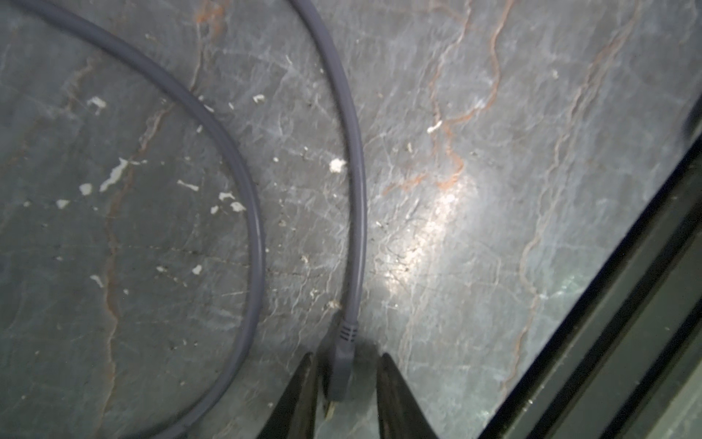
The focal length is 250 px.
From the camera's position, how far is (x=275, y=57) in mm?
88

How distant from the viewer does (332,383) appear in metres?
0.09

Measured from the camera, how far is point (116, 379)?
0.09m

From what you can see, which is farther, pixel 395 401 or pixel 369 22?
pixel 369 22

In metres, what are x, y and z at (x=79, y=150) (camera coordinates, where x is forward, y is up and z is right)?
(0.084, 0.023, -0.093)

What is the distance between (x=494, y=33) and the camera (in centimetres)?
9.4

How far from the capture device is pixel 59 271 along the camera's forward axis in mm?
87

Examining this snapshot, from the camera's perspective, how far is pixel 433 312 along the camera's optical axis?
100 millimetres

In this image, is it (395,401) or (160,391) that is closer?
(395,401)

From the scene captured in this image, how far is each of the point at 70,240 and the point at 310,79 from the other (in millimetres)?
100

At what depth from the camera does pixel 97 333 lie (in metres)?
0.09

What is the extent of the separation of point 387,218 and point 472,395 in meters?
0.08

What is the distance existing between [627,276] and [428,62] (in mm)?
119

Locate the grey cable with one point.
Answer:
(357, 191)

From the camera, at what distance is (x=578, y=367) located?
107 mm

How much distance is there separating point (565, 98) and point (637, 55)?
0.113ft

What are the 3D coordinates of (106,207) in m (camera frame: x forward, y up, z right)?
(0.087, 0.005, -0.085)

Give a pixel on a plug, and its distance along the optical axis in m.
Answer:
(342,364), 0.093 m
